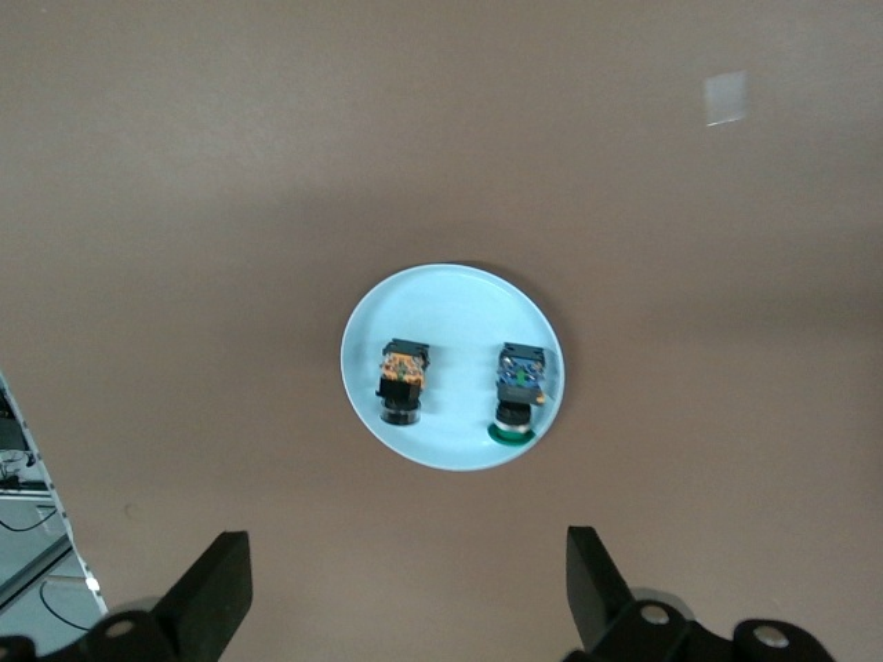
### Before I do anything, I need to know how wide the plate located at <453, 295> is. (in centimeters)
18.3 centimeters, roughly.

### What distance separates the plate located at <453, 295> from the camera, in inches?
Maybe 16.9 inches.

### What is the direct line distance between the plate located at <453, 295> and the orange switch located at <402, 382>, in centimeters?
It's about 8.2 centimeters.

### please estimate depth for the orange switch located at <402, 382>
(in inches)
Roughly 17.1 inches from the viewpoint.

